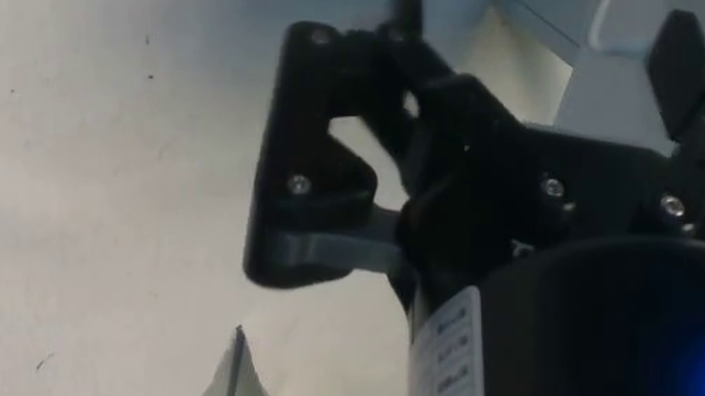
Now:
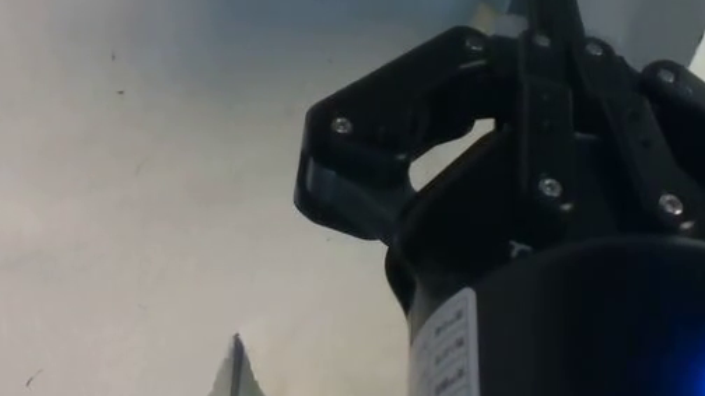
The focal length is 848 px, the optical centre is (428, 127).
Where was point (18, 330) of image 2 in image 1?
[33, 313]
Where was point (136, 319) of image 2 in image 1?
[145, 307]
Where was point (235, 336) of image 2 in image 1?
[238, 328]
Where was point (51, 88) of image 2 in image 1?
[84, 71]
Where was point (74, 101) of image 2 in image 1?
[105, 84]
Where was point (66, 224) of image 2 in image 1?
[87, 207]
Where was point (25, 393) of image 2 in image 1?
[34, 378]
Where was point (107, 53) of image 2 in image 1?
[139, 39]
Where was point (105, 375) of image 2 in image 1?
[112, 362]
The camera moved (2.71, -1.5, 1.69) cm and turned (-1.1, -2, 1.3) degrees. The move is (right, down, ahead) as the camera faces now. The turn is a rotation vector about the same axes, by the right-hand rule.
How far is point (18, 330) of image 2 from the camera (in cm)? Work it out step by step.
In image 1: (33, 313)
Lens distortion: small
Without the rotation = (33, 313) rotated by (1.1, 2, -1.3) degrees = (74, 302)
Disparity in x = 74 − 18 = 56 px
Pixels from centre = 74 − 428 = -354 px
Depth = (focal length × move right − pixels from centre × move ahead) / disparity = (848 × 2.71 − (-354) × 1.69) / 56 = (2298.08 − (-598.26)) / 56 = 2896.34 / 56 = 51.7 cm
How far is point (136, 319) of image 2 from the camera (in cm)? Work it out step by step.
In image 1: (145, 307)
Lens distortion: small
Without the rotation = (145, 307) rotated by (1.1, 2, -1.3) degrees = (182, 294)
Disparity in x = 182 − 136 = 46 px
Pixels from centre = 182 − 428 = -246 px
Depth = (focal length × move right − pixels from centre × move ahead) / disparity = (848 × 2.71 − (-246) × 1.69) / 46 = (2298.08 − (-415.74)) / 46 = 2713.82 / 46 = 59.0 cm
